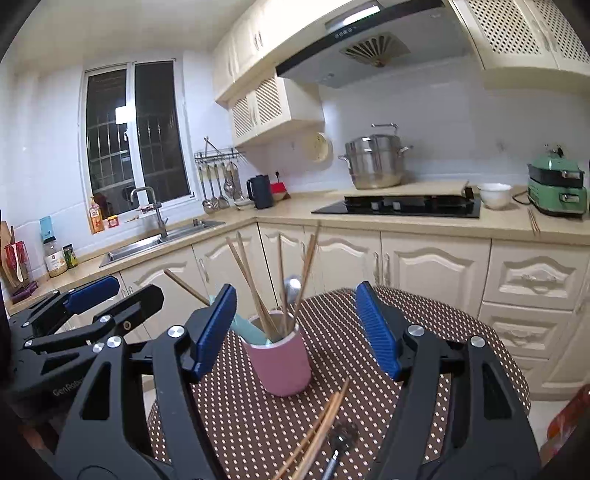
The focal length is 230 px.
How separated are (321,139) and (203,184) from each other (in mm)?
981

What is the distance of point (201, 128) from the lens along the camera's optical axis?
1.64m

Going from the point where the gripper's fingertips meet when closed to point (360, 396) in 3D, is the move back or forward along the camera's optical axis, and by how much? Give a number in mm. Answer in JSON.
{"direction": "forward", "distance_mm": 114}

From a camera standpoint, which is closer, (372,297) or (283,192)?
(372,297)

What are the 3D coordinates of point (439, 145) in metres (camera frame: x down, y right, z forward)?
(-0.437, 0.756, 0.964)

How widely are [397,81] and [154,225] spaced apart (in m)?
1.86

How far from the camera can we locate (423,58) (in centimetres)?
81.1

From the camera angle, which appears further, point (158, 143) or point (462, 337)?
point (158, 143)

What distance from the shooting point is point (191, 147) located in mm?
1608

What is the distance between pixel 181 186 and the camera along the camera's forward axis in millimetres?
1659

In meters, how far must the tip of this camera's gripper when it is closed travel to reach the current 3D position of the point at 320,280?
1.01

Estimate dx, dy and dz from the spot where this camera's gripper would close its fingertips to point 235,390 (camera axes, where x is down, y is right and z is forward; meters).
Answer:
(0.219, -0.097, 0.154)

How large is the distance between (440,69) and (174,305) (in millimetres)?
1888

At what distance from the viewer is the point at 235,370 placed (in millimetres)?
330

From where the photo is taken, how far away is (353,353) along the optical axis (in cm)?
33.2

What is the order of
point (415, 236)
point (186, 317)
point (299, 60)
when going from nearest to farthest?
1. point (415, 236)
2. point (299, 60)
3. point (186, 317)

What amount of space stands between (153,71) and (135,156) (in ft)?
2.65

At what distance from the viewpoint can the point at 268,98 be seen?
135.3cm

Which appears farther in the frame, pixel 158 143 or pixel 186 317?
pixel 158 143

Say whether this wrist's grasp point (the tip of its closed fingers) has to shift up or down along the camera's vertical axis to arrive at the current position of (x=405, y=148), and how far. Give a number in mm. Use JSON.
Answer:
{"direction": "up", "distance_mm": 394}

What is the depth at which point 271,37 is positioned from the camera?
3.271ft

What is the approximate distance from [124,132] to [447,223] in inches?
81.95

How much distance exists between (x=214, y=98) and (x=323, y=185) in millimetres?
1226

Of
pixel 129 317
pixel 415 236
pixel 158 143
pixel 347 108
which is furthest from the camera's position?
pixel 158 143

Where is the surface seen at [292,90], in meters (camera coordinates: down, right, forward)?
(-0.876, -0.019, 1.254)

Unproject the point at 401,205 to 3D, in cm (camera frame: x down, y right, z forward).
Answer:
(-9.2, 41.2, 82.0)

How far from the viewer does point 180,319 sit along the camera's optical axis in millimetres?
1059
